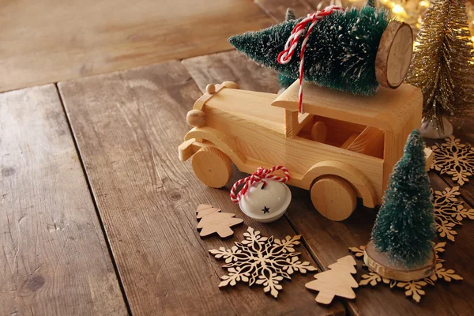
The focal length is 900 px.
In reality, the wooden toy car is 10 cm wide.
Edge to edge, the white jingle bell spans 4 cm.
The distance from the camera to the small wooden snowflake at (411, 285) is 64 cm.
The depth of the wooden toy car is 70 cm.
